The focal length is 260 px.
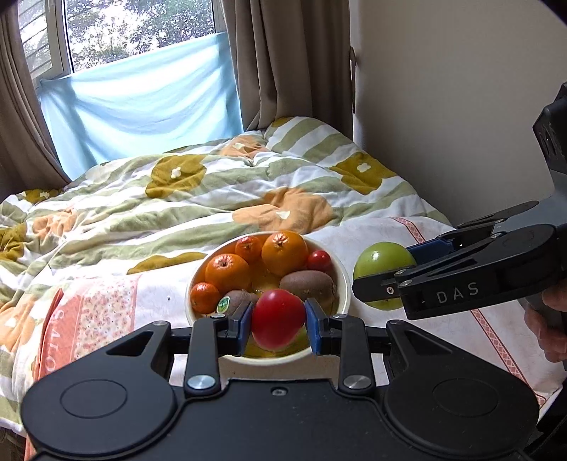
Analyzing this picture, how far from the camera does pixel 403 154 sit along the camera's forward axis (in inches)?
41.21

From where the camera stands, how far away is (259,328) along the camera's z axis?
0.13m

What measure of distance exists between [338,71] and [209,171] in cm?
90.5

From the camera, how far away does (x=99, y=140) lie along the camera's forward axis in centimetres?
118.7

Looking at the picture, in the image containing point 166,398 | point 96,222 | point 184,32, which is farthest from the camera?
point 184,32

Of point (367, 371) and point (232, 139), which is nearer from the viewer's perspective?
point (367, 371)

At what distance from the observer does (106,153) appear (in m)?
1.25

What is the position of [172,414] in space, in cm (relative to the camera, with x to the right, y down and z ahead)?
(-2.5, 3.8, 4.8)

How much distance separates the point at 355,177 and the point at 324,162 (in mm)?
173

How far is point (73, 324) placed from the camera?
309mm

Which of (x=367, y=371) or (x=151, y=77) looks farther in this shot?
(x=151, y=77)

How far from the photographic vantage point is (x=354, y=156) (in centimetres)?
95.7

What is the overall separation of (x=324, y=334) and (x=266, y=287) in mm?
247

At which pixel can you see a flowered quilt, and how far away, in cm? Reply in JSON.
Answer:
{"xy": [213, 192], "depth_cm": 83.4}

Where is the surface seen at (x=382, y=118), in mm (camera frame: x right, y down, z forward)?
(495, -616, 1099)

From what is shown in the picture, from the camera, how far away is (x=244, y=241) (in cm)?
36.4

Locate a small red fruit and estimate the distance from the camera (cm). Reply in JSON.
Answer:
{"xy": [319, 261], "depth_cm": 32.6}

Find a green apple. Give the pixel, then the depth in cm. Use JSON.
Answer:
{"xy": [383, 261], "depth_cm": 16.9}

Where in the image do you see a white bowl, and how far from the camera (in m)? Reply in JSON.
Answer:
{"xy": [344, 280], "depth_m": 0.312}

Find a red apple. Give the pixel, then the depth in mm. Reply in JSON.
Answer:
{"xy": [278, 323], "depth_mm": 133}

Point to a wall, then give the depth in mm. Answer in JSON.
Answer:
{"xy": [461, 106], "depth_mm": 644}

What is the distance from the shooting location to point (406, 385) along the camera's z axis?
0.06m

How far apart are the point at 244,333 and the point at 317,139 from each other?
3.474 feet
